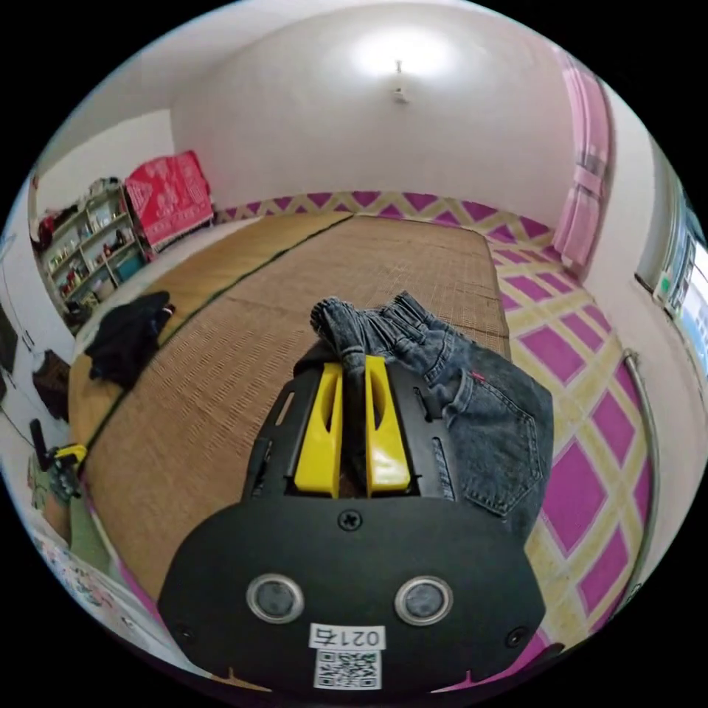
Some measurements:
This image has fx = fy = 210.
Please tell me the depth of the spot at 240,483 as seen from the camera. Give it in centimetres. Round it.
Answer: 29 cm
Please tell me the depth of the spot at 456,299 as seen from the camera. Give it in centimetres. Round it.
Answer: 61 cm
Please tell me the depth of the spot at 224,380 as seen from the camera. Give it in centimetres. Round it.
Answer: 43 cm
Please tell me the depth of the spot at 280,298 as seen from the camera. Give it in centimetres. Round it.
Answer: 64 cm
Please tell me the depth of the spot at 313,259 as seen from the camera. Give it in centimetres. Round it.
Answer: 84 cm
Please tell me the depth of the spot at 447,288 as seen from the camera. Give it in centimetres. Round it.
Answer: 65 cm
